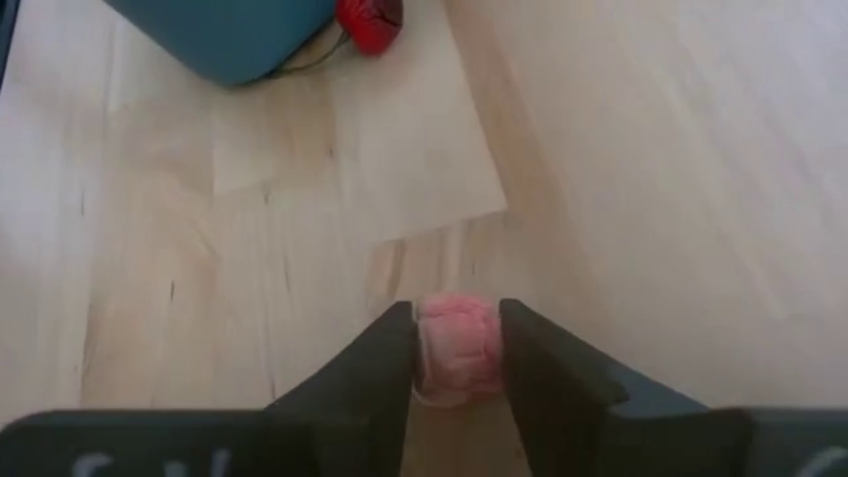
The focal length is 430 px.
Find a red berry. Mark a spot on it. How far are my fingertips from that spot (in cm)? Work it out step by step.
Where the fingertips would meet: pixel (463, 314), depth: about 10.9 cm
Red berry: pixel (369, 19), depth: about 14.0 cm
Ahead = object depth - fingertip depth = 14.0 - 10.9 = 3.1 cm
Right of the fingertips: about -2.8 cm
Down from the fingertips: about -9.1 cm
Straight-line distance = sqrt(ahead^2 + right^2 + down^2) = sqrt(3.1^2 + (-2.8)^2 + (-9.1)^2) = 10.0 cm
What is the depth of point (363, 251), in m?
0.125
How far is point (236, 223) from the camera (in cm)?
13.8
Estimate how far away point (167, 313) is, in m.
0.132
